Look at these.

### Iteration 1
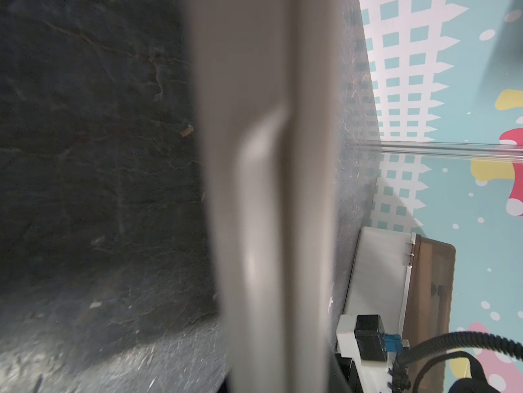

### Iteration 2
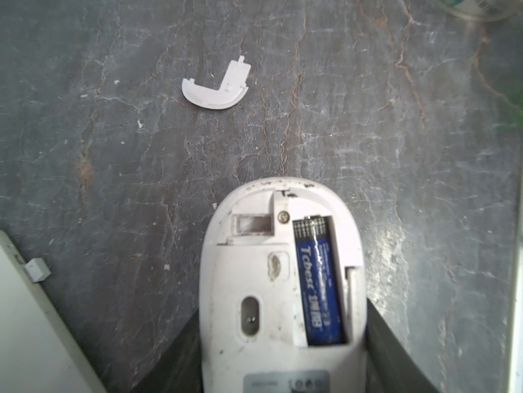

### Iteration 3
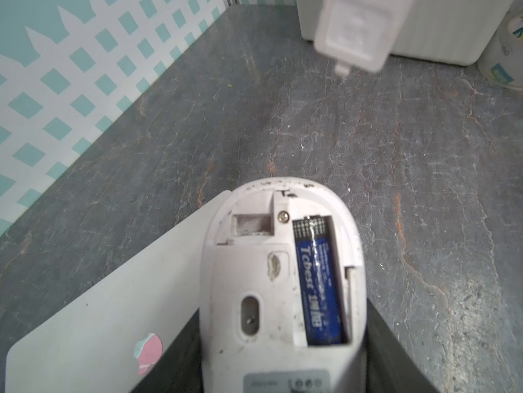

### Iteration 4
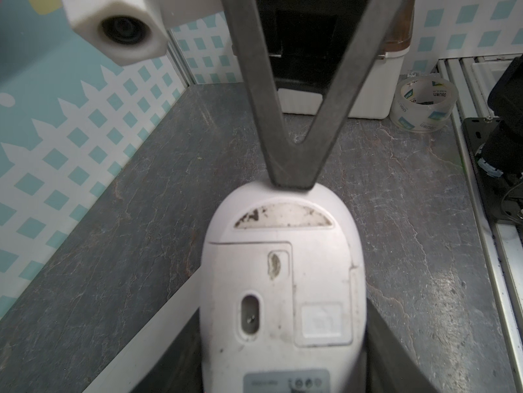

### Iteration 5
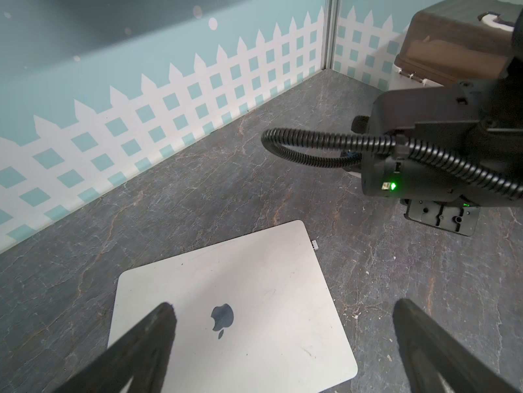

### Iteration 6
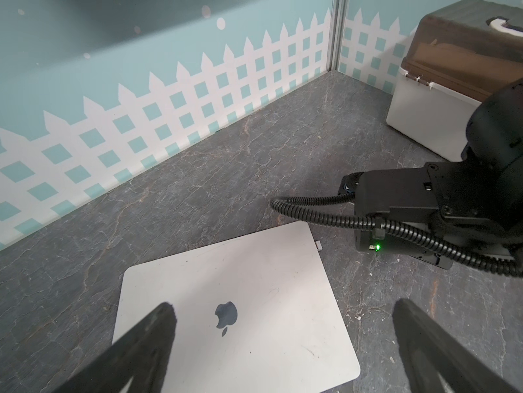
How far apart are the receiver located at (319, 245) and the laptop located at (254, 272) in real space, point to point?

11.4 centimetres

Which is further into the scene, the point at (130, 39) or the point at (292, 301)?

the point at (130, 39)

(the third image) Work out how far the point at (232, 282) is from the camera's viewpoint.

7.1 centimetres

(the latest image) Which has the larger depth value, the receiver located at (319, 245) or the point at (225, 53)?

the point at (225, 53)

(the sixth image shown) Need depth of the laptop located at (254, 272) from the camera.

35.1 centimetres

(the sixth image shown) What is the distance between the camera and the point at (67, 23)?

36.3 centimetres

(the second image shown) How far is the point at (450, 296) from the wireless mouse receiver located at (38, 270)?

28.5 centimetres

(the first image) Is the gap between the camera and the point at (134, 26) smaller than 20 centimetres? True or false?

true

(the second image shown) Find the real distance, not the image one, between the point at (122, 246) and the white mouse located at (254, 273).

14.6 centimetres

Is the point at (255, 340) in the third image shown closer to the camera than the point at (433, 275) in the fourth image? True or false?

true

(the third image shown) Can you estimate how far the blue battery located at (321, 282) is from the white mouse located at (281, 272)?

1.3 centimetres

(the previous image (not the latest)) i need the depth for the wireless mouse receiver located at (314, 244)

36.2 centimetres

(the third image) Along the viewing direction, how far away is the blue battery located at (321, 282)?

6.9 centimetres

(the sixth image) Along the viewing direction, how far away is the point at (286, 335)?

29.7 centimetres

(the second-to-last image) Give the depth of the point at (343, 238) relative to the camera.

36.6 centimetres

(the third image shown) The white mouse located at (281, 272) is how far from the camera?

7.0 centimetres

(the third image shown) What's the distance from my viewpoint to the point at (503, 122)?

25.1 centimetres

